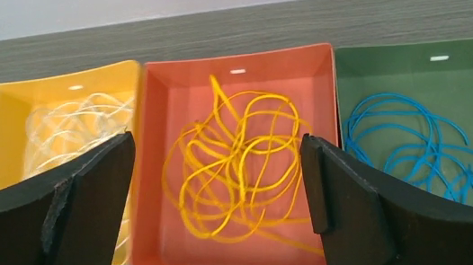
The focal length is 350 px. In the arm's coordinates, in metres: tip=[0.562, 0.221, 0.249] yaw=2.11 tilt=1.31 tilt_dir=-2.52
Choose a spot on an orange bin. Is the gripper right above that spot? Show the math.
Orange bin: pixel (178, 94)
Spot straight below the gripper: (284, 210)
Error right in the image: about -0.111 m
Error up in the image: about 0.130 m
Image right, in the arm's axes = (cos(yaw), sin(yaw)) = (cos(2.11), sin(2.11)) = (-0.513, 0.858)
Image up, in the arm's axes = (-sin(yaw), cos(yaw)) = (-0.858, -0.513)
Move = error right * image right + error up * image up = -0.111 * (-0.513, 0.858) + 0.130 * (-0.858, -0.513) = (-0.055, -0.162) m
Goal = tip + move = (0.562, 0.221) + (-0.055, -0.162) = (0.507, 0.059) m
Distance to move = sqrt((-0.055)^2 + (-0.162)^2) = 0.171 m
Lined up (within 0.02 m)? 0.171 >= 0.02, so no
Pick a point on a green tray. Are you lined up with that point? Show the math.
Green tray: pixel (463, 86)
Spot straight below the gripper: (284, 210)
Error right in the image: about 0.176 m
Error up in the image: about 0.108 m
Image right, in the arm's axes = (cos(yaw), sin(yaw)) = (cos(2.11), sin(2.11)) = (-0.513, 0.858)
Image up, in the arm's axes = (-sin(yaw), cos(yaw)) = (-0.858, -0.513)
Move = error right * image right + error up * image up = 0.176 * (-0.513, 0.858) + 0.108 * (-0.858, -0.513) = (-0.183, 0.096) m
Goal = tip + move = (0.562, 0.221) + (-0.183, 0.096) = (0.379, 0.317) m
Distance to move = sqrt((-0.183)^2 + 0.096^2) = 0.207 m
Lined up (within 0.02 m)? 0.207 >= 0.02, so no
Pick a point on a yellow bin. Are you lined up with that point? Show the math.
Yellow bin: pixel (48, 119)
Spot straight below the gripper: (284, 210)
Error right in the image: about -0.286 m
Error up in the image: about 0.115 m
Image right, in the arm's axes = (cos(yaw), sin(yaw)) = (cos(2.11), sin(2.11)) = (-0.513, 0.858)
Image up, in the arm's axes = (-sin(yaw), cos(yaw)) = (-0.858, -0.513)
Move = error right * image right + error up * image up = -0.286 * (-0.513, 0.858) + 0.115 * (-0.858, -0.513) = (0.048, -0.304) m
Goal = tip + move = (0.562, 0.221) + (0.048, -0.304) = (0.610, -0.083) m
Distance to move = sqrt(0.048^2 + (-0.304)^2) = 0.308 m
Lined up (within 0.02 m)? 0.308 >= 0.02, so no
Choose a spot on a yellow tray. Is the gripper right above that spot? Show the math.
Yellow tray: pixel (16, 100)
Spot straight below the gripper: (284, 210)
Error right in the image: about -0.310 m
Error up in the image: about 0.132 m
Image right, in the arm's axes = (cos(yaw), sin(yaw)) = (cos(2.11), sin(2.11)) = (-0.513, 0.858)
Image up, in the arm's axes = (-sin(yaw), cos(yaw)) = (-0.858, -0.513)
Move = error right * image right + error up * image up = -0.310 * (-0.513, 0.858) + 0.132 * (-0.858, -0.513) = (0.046, -0.334) m
Goal = tip + move = (0.562, 0.221) + (0.046, -0.334) = (0.608, -0.113) m
Distance to move = sqrt(0.046^2 + (-0.334)^2) = 0.337 m
Lined up (within 0.02 m)? 0.337 >= 0.02, so no
